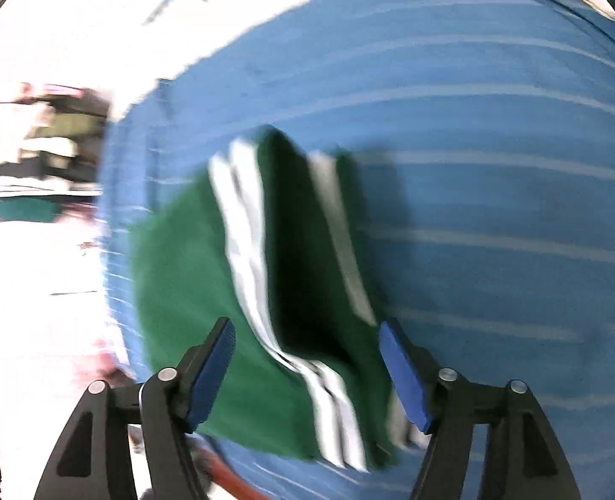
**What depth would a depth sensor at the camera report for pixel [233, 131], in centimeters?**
37 centimeters

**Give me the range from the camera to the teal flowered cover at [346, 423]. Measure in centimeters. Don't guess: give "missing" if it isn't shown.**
missing

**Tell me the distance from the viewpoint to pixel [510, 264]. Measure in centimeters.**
19 centimeters

